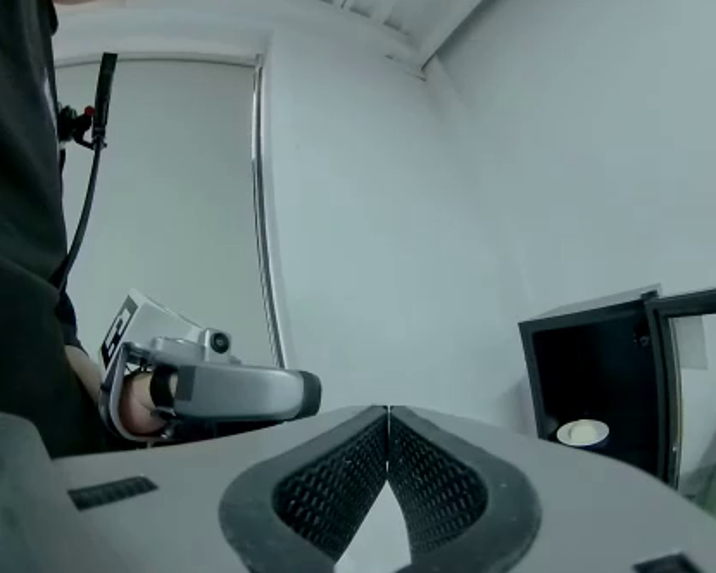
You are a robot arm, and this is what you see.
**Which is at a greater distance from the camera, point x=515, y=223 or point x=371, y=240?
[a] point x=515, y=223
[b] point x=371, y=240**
a

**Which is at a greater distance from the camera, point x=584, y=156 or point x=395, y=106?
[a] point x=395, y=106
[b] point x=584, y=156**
a

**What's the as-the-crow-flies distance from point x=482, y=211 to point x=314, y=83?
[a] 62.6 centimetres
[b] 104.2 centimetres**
b

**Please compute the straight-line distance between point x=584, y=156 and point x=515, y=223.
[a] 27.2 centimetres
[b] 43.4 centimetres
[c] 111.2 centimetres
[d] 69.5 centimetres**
b

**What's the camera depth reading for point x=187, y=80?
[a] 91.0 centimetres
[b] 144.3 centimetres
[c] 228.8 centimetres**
a

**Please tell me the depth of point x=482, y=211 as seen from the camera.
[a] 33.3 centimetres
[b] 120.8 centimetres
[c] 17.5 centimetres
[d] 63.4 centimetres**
b

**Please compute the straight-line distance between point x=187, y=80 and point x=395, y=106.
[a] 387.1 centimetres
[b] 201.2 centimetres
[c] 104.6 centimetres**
c

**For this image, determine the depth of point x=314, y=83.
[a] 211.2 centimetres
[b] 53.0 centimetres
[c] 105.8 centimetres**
c

